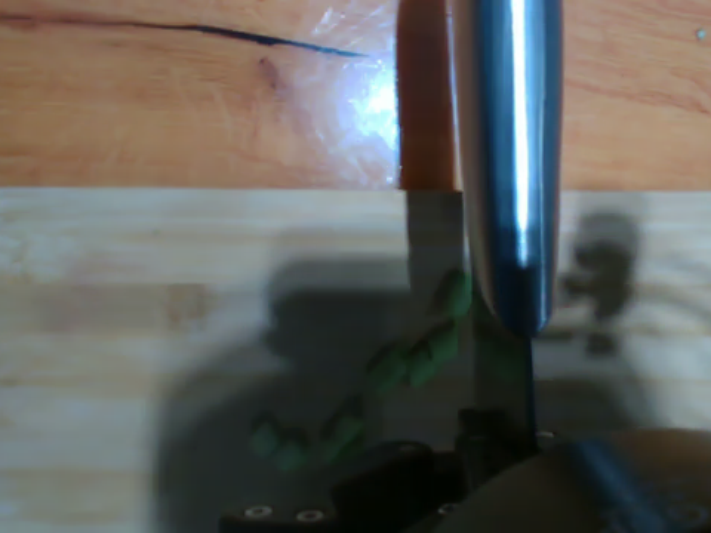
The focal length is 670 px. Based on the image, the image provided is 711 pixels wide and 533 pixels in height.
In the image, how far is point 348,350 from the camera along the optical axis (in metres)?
0.26

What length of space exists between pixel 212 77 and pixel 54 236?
3.35 inches

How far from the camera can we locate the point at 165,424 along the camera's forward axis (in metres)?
0.27

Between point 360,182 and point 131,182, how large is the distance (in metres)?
0.09

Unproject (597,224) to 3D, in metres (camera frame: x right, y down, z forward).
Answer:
(0.093, -0.016, 0.256)

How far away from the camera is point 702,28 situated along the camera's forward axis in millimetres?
261

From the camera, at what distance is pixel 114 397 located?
0.870ft

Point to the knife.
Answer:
[511, 148]

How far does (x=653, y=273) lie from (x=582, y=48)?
0.09 m

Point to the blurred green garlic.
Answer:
(393, 369)

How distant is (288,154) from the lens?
268 millimetres

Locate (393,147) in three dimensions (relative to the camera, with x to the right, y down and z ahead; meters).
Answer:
(0.015, -0.048, 0.268)

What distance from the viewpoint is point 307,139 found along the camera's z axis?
267mm

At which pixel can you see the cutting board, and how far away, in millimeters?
(111,296), 259 millimeters

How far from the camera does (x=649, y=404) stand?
10.43 inches

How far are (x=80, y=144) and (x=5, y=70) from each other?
1.53 inches

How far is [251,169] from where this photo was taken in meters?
0.27
